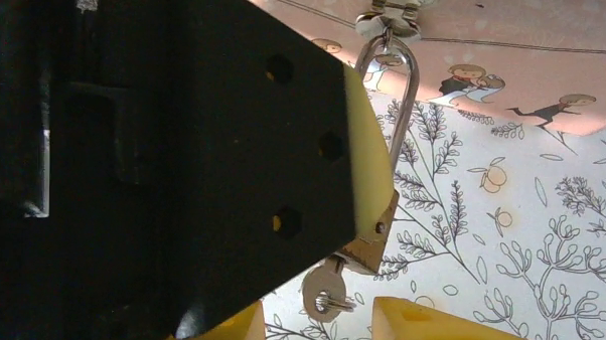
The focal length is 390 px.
Prompt: What three-part shift, in the hand's frame, reaches the key? Measure in cm. Round it. Digits only. Use signs: + is right and down and forward.
Response: 0, 0, 1

